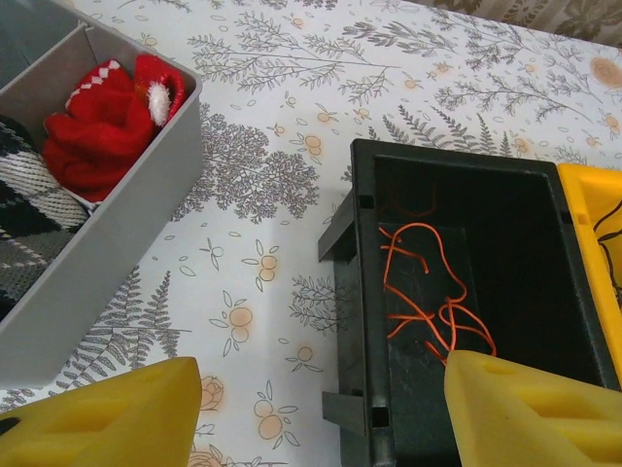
Question: Operator check: the black bin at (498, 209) left or right of TCP?
Answer: right

Question: How far must the jaws travel forward to reach the level of the black bin?
Answer: 15.1 centimetres

